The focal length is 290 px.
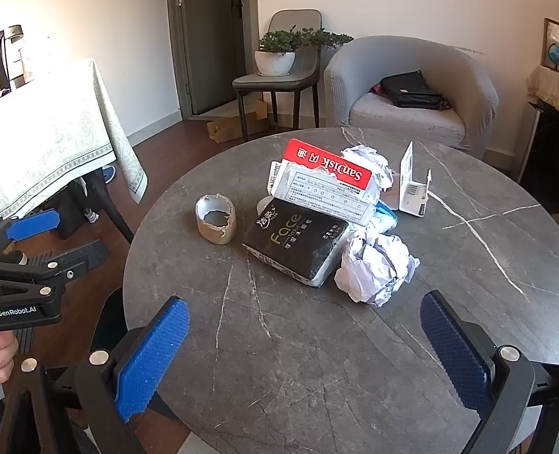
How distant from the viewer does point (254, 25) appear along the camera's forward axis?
5.156ft

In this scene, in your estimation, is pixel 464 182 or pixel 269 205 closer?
pixel 269 205

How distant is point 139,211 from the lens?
125.5 cm

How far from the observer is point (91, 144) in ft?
1.945

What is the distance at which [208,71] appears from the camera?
232.6 centimetres

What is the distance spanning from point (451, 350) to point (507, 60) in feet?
5.721

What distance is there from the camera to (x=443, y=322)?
3.31 inches

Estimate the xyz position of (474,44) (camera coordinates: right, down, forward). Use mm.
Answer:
(1029, -977, 1039)

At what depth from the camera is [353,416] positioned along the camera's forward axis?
13.2 cm

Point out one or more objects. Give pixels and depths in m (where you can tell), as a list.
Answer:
- red SanDisk card package (328, 171)
- cloth-covered table (33, 140)
- potted plant (279, 51): 1.253 m
- round grey table (304, 355): 0.167 m
- crumpled white paper (375, 266): 0.179 m
- cardboard tape core (215, 219)

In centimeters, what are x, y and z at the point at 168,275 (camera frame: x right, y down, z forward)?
(-9.4, 4.2, 22.8)

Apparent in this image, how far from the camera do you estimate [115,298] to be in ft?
1.696

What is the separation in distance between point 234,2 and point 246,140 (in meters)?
1.818

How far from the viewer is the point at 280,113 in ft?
6.108

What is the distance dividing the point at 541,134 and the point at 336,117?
1.064 m

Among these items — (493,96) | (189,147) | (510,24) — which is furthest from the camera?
(189,147)

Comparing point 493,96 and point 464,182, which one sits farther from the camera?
point 493,96

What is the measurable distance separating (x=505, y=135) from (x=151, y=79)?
2.547m
